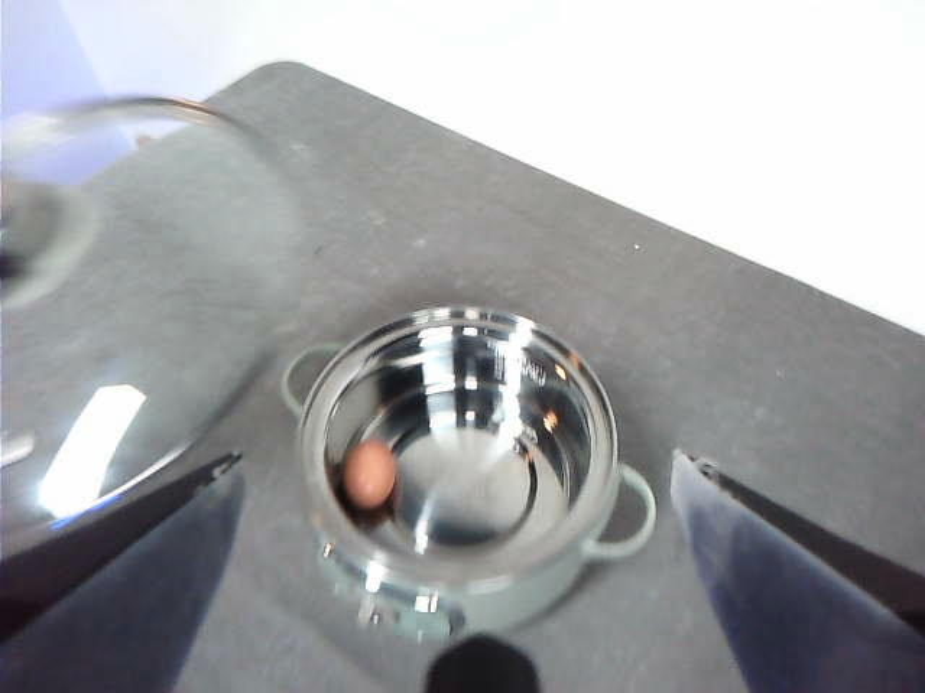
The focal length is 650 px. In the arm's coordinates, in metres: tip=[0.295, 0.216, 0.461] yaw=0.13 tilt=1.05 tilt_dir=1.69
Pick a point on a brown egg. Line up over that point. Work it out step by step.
Brown egg: at (372, 471)
Spot straight below the gripper: below the image
Offset right in the image ≈ -0.068 m
Offset up in the image ≈ 0.180 m
Image right, in the arm's axes = (cos(yaw), sin(yaw)) = (cos(0.13), sin(0.13)) = (0.992, 0.130)
Image up, in the arm's axes = (-sin(yaw), cos(yaw)) = (-0.130, 0.992)
Move = offset right × image right + offset up × image up = -0.068 × (0.992, 0.130) + 0.180 × (-0.130, 0.992) = (-0.091, 0.170) m
Target = tip + move = (0.295, 0.216) + (-0.091, 0.170) = (0.204, 0.386) m
Length of the move = √((-0.091)² + 0.170²) = 0.193 m
Already lined up (within 0.02 m)? 0.193 ≥ 0.02, so no
